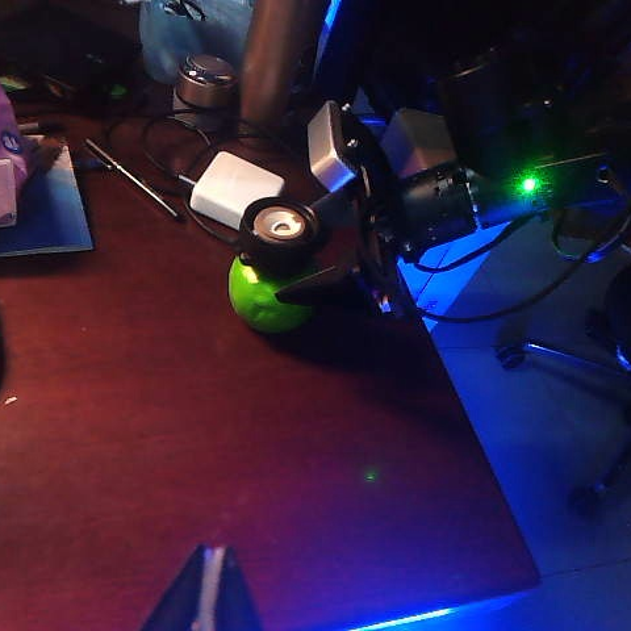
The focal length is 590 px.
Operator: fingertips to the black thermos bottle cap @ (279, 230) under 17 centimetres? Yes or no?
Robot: no
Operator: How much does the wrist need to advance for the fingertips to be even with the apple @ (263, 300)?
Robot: 37.4 centimetres
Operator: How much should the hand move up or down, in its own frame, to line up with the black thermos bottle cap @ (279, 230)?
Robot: 8.8 centimetres down
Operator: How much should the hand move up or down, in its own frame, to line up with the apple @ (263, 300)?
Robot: 14.8 centimetres down
